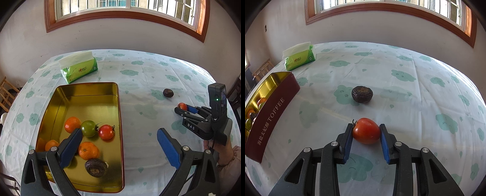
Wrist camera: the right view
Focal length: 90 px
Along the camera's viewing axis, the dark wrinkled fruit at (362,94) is 0.147 m out.
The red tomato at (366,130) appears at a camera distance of 0.100 m.
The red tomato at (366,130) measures 0.033 m across.
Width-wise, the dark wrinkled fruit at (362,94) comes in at 0.035 m.
